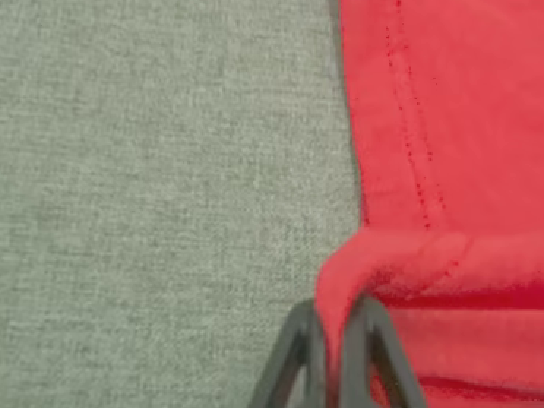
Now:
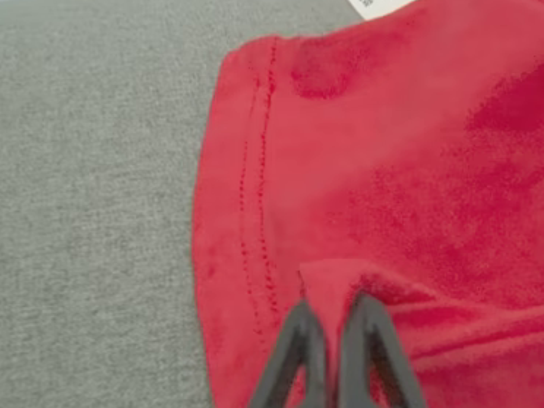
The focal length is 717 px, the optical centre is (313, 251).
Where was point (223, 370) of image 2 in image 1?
out of view
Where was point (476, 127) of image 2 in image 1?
out of view
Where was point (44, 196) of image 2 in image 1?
out of view
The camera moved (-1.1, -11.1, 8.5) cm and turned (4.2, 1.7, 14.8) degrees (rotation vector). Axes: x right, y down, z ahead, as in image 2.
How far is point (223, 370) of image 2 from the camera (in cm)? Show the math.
In image 1: out of view, so can't triangulate
Depth by eye ≈ 14.3 cm
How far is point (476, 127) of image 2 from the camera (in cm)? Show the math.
In image 1: out of view, so can't triangulate
Depth by eye ≈ 17.2 cm
